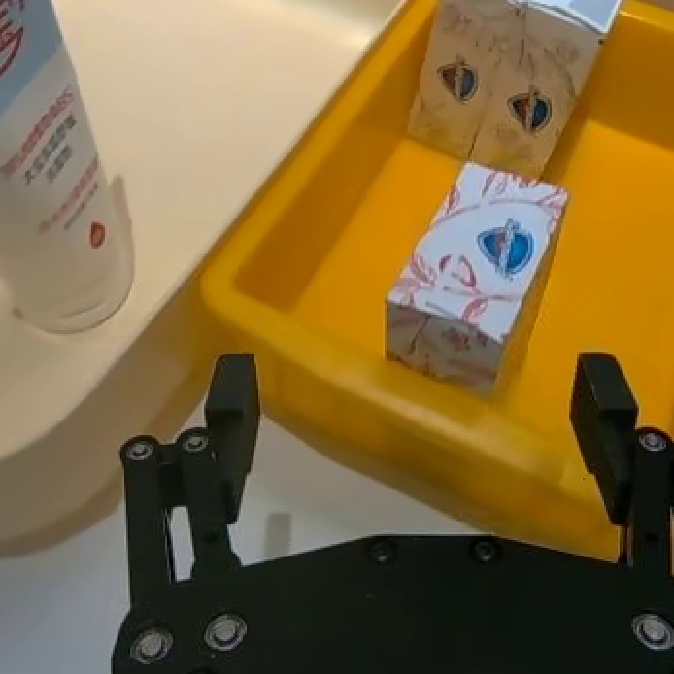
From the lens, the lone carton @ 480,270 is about 21.7 centimetres away.
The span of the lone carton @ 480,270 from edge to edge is 3.7 centimetres.
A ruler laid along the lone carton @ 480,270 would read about 6.7 centimetres.
